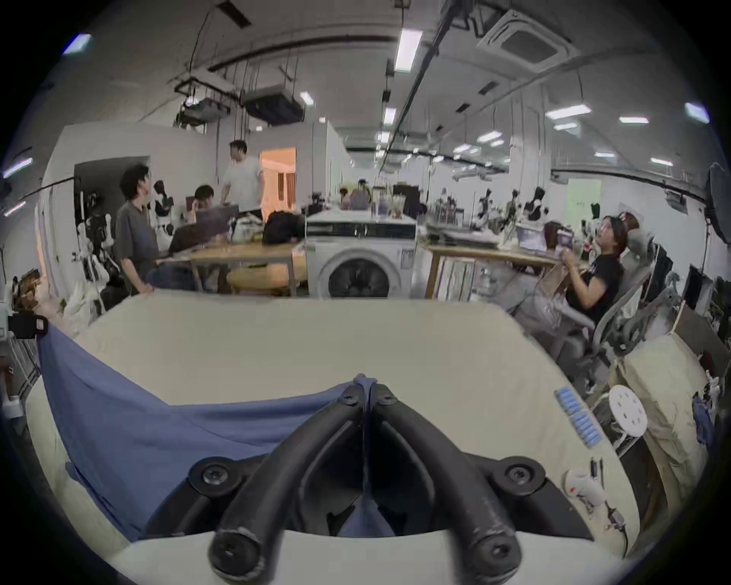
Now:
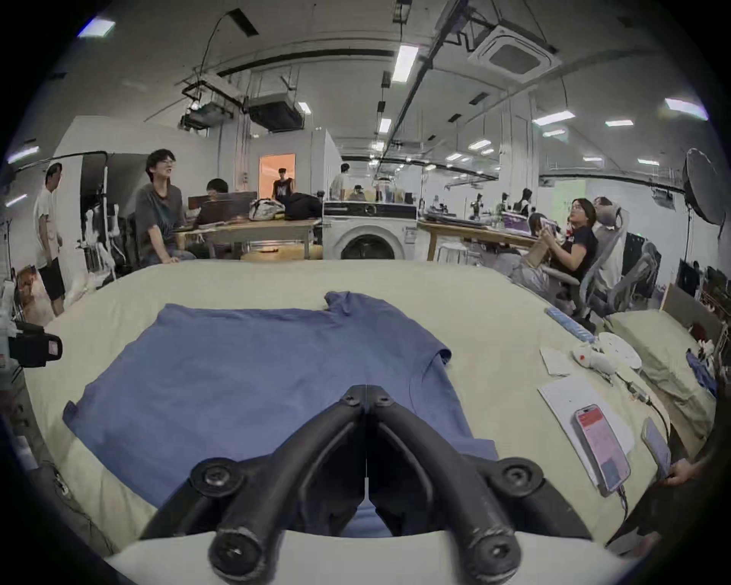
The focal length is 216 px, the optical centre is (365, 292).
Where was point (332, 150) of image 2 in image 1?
[335, 142]
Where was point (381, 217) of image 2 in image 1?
[374, 238]
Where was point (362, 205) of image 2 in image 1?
[351, 225]
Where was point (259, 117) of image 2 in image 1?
[257, 111]
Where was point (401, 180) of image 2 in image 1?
[408, 171]
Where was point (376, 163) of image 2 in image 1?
[382, 154]
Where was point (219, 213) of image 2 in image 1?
[196, 236]
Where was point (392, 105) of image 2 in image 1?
[397, 95]
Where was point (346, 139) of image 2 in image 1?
[351, 129]
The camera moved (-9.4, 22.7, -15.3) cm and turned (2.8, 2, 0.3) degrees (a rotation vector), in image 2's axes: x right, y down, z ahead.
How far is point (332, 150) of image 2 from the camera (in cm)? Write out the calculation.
Same point in image 1: (335, 142)
Lens distortion: too large to triangulate
Estimated depth ~ 586.8 cm
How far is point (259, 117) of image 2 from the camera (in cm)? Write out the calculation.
Same point in image 1: (257, 111)
Lens distortion: too large to triangulate
Estimated depth ~ 360.3 cm
